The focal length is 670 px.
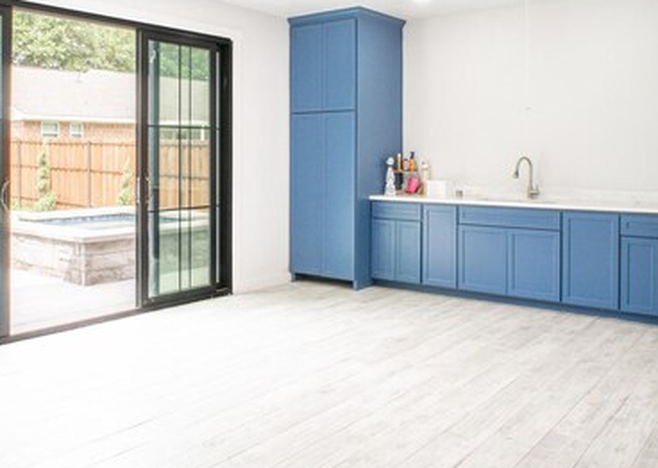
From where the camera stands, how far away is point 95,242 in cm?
697

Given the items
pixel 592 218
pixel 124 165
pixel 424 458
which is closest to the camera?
pixel 424 458

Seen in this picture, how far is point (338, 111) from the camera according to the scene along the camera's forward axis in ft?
20.9

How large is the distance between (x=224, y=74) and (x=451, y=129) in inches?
88.9

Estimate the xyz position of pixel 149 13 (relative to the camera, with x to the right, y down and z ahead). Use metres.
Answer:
(-1.45, -1.78, 5.35)

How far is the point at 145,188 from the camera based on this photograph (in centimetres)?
551

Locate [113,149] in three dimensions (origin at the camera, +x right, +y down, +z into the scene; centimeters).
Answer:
(-292, -116, 908)

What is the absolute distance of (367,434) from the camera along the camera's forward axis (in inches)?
122

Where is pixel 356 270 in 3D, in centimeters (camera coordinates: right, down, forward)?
(26, 35, 641)

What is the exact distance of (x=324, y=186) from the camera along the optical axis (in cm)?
656

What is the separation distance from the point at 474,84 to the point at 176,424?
14.7 feet

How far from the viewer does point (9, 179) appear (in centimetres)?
450

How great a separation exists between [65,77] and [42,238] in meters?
3.52

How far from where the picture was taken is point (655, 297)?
198 inches

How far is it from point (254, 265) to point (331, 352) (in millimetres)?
2301

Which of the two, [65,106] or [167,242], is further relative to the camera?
[65,106]

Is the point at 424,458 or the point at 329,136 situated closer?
the point at 424,458

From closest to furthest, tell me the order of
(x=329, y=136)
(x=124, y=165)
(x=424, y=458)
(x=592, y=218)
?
1. (x=424, y=458)
2. (x=592, y=218)
3. (x=329, y=136)
4. (x=124, y=165)

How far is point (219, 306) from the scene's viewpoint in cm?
575

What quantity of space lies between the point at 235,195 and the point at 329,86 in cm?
139

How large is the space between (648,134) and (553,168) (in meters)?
0.83

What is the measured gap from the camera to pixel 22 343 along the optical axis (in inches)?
181

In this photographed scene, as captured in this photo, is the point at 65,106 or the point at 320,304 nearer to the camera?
the point at 320,304
